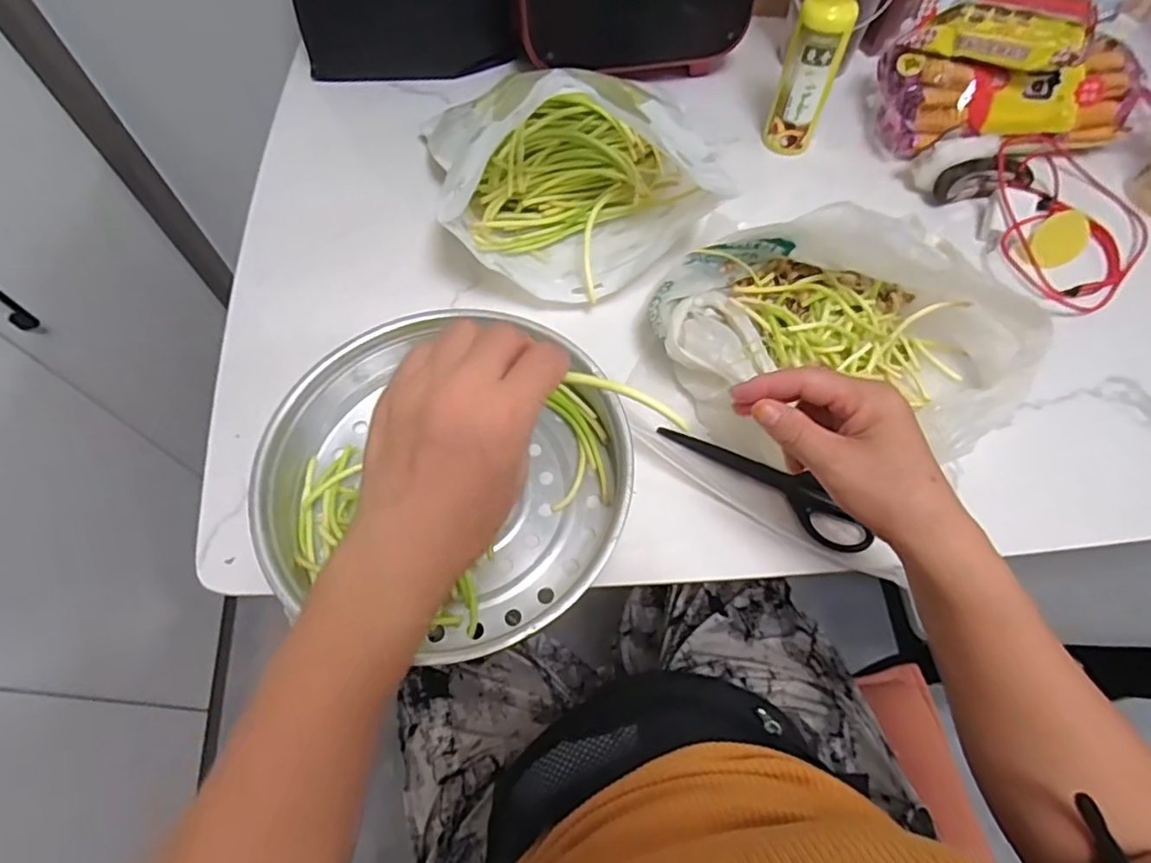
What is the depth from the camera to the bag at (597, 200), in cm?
54.0
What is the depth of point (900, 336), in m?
0.43
